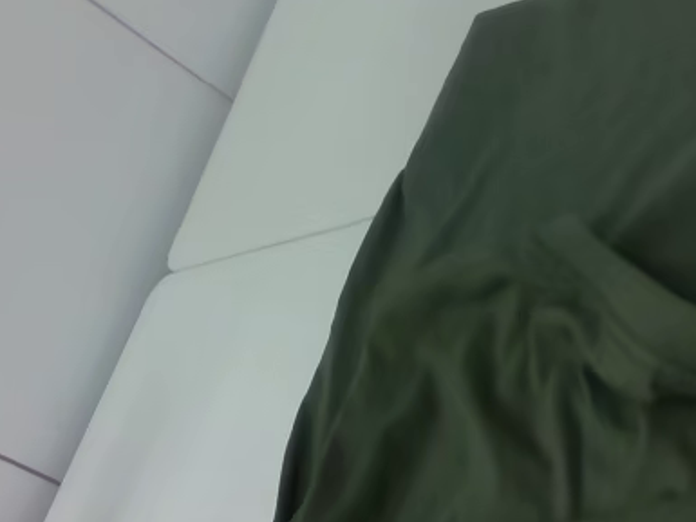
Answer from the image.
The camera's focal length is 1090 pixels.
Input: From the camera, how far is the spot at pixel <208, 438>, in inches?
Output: Around 28.5 inches.
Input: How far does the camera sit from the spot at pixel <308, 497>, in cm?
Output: Around 56.2 centimeters.
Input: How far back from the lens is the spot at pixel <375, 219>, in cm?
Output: Around 67.0 centimeters.
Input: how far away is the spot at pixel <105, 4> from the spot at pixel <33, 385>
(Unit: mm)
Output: Around 342 millimeters.
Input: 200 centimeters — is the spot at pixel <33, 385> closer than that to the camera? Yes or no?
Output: Yes.
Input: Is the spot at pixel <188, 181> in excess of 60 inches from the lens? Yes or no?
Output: No.
